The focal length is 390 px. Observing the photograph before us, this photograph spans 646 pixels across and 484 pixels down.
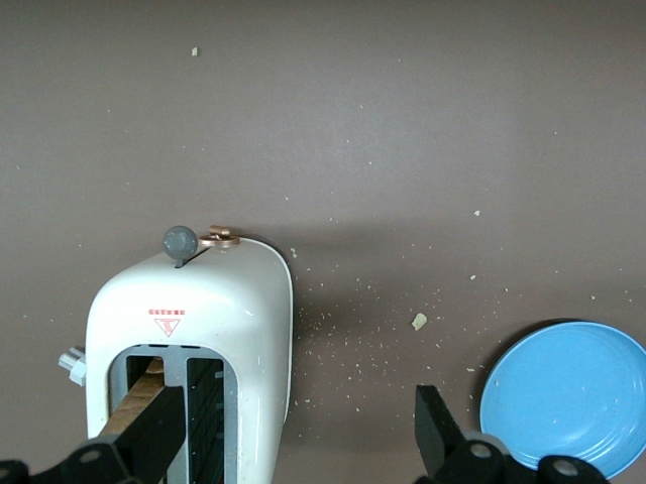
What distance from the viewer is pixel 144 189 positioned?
1.328 feet

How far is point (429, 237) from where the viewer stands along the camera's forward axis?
1.366 ft

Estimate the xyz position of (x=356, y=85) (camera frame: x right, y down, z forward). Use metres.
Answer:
(0.031, -0.162, 0.391)

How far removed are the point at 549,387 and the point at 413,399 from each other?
154 mm

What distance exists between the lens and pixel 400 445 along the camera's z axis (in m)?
0.452

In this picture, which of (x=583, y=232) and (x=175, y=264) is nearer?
(x=175, y=264)

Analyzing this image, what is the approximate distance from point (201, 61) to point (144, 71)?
0.058 metres

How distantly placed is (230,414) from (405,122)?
0.312m

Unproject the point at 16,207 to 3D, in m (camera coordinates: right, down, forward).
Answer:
(-0.325, -0.041, 0.406)

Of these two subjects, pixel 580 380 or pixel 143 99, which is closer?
pixel 143 99

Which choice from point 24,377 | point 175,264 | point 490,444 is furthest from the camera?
point 24,377

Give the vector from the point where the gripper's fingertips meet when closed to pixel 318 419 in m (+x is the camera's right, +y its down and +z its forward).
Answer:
(0.001, 0.137, 0.283)

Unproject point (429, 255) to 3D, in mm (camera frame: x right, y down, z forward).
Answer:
(111, 10, 419)

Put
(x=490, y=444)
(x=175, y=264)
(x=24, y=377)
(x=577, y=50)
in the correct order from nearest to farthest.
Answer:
(x=490, y=444) < (x=175, y=264) < (x=577, y=50) < (x=24, y=377)

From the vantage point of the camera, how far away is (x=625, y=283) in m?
0.426

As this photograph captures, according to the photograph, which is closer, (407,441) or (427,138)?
(427,138)

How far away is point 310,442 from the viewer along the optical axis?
45.1 cm

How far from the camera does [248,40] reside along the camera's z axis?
15.09 inches

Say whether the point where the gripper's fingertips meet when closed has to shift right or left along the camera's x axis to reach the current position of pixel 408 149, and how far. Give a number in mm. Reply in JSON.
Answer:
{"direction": "right", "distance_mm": 95}

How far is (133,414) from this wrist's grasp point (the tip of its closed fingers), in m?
0.140

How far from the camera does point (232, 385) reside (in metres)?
0.268

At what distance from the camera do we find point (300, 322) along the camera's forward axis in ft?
1.406

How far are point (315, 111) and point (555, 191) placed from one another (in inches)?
10.46

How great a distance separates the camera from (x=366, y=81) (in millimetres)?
391

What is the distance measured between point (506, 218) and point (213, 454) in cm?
36.3

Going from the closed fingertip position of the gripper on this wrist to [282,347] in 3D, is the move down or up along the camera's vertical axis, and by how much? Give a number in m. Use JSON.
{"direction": "down", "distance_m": 0.027}

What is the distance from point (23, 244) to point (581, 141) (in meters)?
0.597
